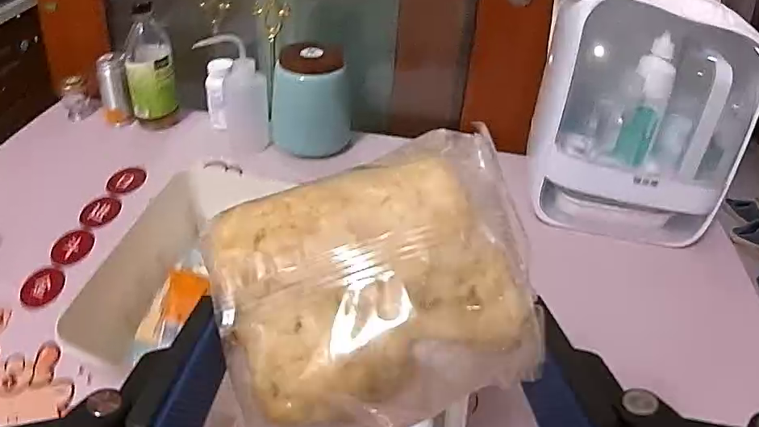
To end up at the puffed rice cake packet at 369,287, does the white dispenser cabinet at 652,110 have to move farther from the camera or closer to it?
Closer
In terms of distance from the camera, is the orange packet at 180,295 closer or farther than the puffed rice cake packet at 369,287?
Farther
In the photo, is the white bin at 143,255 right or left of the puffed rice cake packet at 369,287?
Left
